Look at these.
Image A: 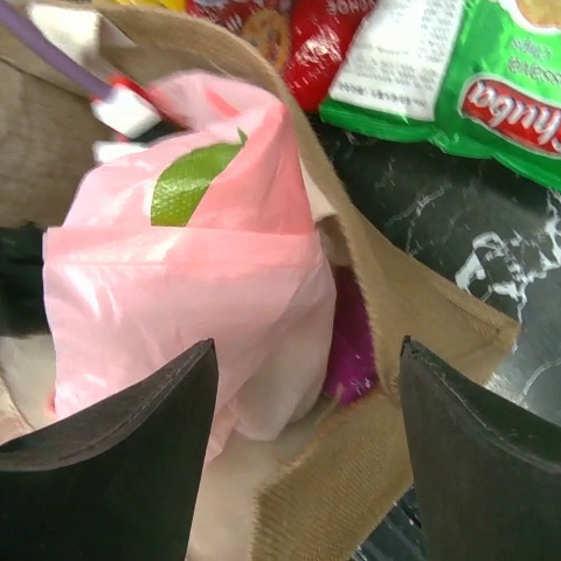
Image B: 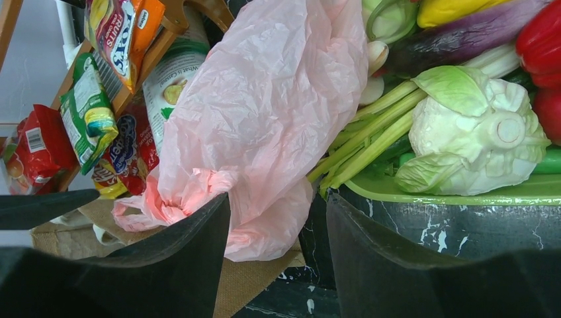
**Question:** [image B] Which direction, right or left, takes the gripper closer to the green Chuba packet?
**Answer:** left

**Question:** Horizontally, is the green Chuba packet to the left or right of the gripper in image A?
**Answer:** right

